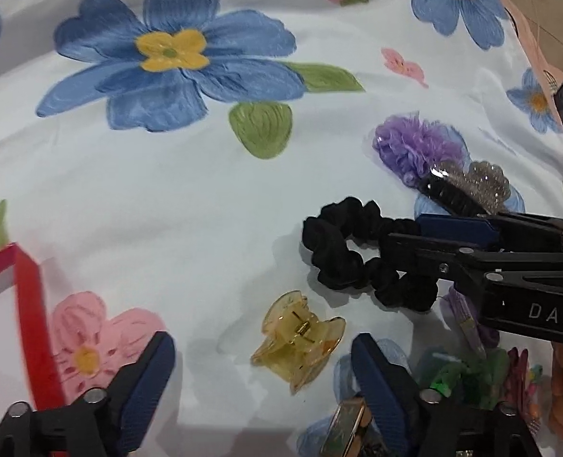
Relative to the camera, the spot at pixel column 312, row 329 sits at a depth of 12 cm.
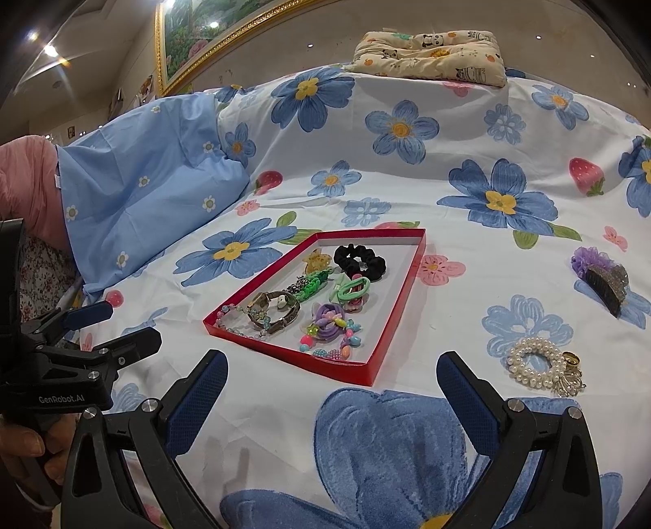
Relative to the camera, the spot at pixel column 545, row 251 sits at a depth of 29 cm.
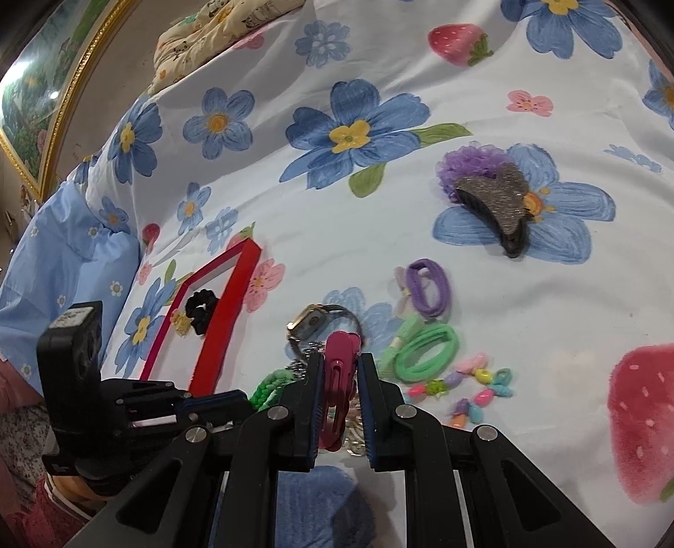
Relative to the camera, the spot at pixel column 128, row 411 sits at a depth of 14 cm.
